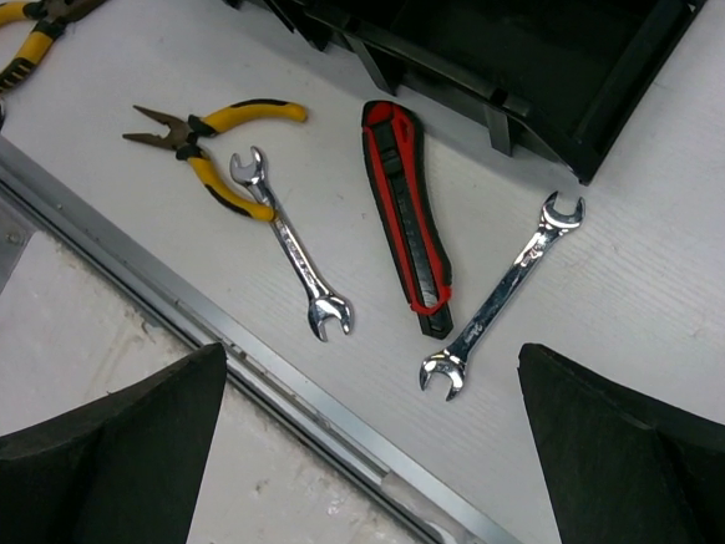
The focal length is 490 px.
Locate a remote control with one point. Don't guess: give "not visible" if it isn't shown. not visible
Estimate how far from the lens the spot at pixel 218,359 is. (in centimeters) 14.5
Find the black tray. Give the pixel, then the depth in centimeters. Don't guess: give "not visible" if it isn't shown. 619,90, 25.1 cm
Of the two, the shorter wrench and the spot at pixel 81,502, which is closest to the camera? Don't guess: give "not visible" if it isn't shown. spot at pixel 81,502
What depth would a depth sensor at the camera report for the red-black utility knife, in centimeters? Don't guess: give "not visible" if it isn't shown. 30.5
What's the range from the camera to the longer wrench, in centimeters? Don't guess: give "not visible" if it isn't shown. 29.5
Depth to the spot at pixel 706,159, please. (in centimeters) 26.9
